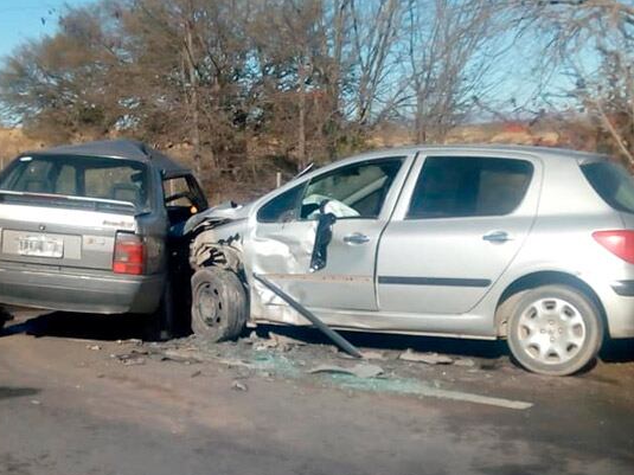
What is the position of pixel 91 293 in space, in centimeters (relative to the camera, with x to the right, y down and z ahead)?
(-175, 43, 749)

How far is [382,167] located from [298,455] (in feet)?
10.4

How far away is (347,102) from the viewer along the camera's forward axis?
56.5 feet

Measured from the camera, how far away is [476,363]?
763 cm

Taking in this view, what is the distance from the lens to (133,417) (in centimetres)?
602

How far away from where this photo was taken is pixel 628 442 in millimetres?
5658

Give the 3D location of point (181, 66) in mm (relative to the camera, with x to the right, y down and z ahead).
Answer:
(-2565, -3239, 18436)

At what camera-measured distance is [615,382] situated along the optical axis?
7070mm

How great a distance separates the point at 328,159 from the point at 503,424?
1097 cm

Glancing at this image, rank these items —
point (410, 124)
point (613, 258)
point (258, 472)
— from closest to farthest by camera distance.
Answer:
point (258, 472)
point (613, 258)
point (410, 124)

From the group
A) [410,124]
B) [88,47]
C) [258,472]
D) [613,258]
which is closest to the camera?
[258,472]

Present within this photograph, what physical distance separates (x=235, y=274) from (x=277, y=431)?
2.59 meters

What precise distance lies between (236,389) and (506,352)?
8.03 feet

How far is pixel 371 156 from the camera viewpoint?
791 centimetres

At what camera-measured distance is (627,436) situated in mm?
5772

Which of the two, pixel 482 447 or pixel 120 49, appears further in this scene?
pixel 120 49

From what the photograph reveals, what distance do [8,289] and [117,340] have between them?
1.17 meters

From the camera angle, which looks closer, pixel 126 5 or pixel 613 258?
pixel 613 258

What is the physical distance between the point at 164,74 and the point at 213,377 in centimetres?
1210

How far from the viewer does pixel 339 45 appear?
56.4ft

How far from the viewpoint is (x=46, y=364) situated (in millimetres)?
7532

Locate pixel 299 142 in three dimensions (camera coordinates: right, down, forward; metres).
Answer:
(-0.31, -1.65, 16.98)

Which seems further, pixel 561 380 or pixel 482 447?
pixel 561 380
